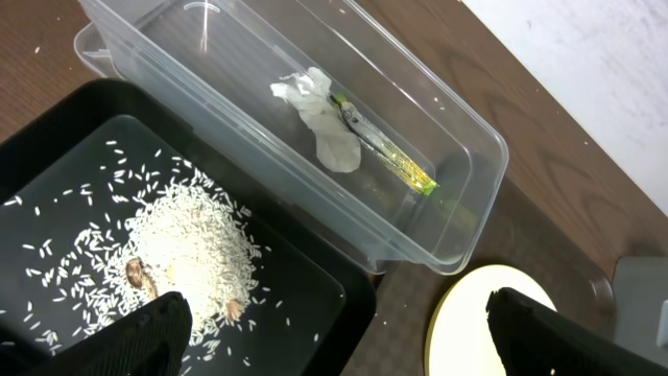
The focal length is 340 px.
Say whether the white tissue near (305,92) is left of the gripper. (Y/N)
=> Y.
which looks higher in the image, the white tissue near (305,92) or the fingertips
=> The white tissue near (305,92).
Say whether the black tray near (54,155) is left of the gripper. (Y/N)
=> Y.
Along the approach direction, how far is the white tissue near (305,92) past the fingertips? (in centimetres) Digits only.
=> 23.5
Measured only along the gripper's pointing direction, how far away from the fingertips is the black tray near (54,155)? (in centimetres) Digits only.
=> 15.9
